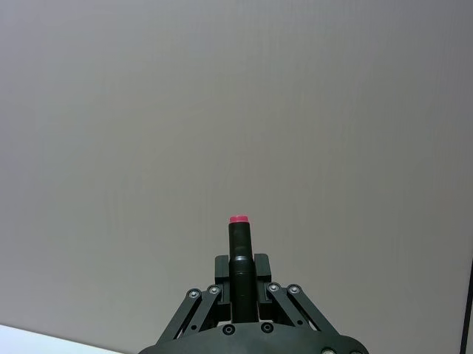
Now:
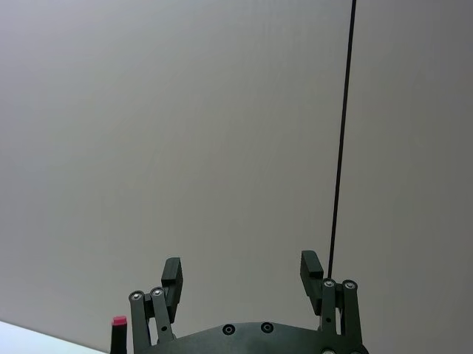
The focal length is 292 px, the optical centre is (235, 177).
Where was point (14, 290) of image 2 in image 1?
[22, 292]
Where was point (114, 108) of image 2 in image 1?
[147, 38]
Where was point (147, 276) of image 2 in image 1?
[205, 266]
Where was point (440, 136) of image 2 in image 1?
out of view
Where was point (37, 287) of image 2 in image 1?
[52, 287]
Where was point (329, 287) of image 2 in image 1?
on the gripper
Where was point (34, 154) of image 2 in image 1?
[34, 112]
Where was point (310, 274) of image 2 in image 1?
on the gripper
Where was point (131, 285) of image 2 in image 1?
[183, 278]
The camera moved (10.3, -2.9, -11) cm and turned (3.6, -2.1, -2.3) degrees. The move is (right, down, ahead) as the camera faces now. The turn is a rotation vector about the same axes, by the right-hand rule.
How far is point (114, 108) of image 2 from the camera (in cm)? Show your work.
In image 1: (147, 38)
Lens distortion: small
Without the rotation = (147, 38) rotated by (-3.6, 2.1, 2.3) degrees = (166, 58)
Shift in x = 166 - 114 = 52 px
Pixels from centre = 166 - 235 = -69 px
Depth = (focal length * move right - pixels from centre * move ahead) / shift = (292 * 10.3 - (-69) * (-11)) / 52 = (3007.6 - 759) / 52 = 2248.6 / 52 = 43.2 cm
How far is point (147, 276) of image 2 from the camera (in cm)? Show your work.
In image 1: (205, 266)
Lens distortion: small
Without the rotation = (205, 266) rotated by (-3.6, 2.1, 2.3) degrees = (211, 285)
Shift in x = 211 - 147 = 64 px
Pixels from centre = 211 - 235 = -24 px
Depth = (focal length * move right - pixels from centre * move ahead) / shift = (292 * 10.3 - (-24) * (-11)) / 64 = (3007.6 - 264) / 64 = 2743.6 / 64 = 42.9 cm
